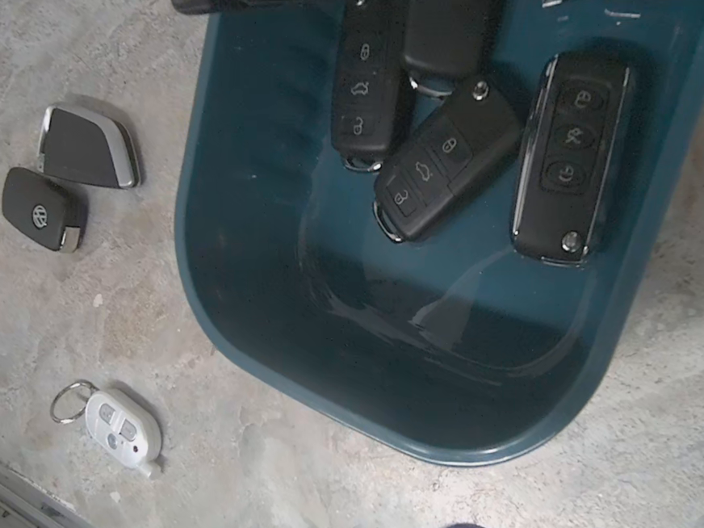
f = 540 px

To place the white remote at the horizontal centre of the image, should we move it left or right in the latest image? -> Right.
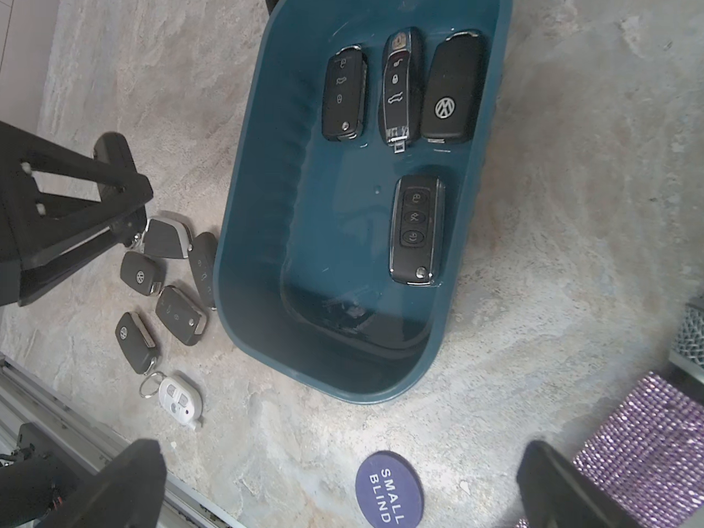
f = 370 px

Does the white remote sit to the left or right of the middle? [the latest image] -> Left.
